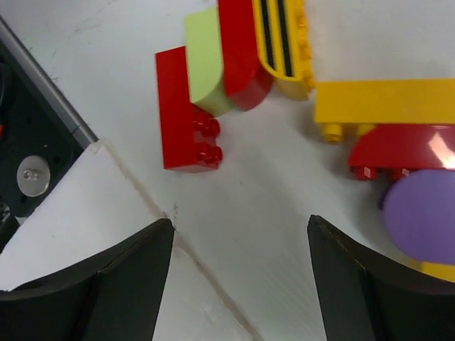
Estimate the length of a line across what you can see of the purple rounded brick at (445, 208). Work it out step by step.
Actual size ≈ 3.7 cm
Opposite edges: (443, 263), (447, 171)
Size in pixels = √((447 − 443)² + (263 − 171)²) = 92 px
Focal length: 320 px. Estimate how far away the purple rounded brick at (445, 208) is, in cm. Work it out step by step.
Depth = focal length × actual size ÷ size in pixels = 320 × 3.7 ÷ 92 = 12.9 cm
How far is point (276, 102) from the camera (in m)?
0.180
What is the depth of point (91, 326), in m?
0.075
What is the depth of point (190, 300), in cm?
19.0
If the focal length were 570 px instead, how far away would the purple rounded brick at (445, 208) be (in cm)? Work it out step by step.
Depth = focal length × actual size ÷ size in pixels = 570 × 3.7 ÷ 92 = 22.9 cm
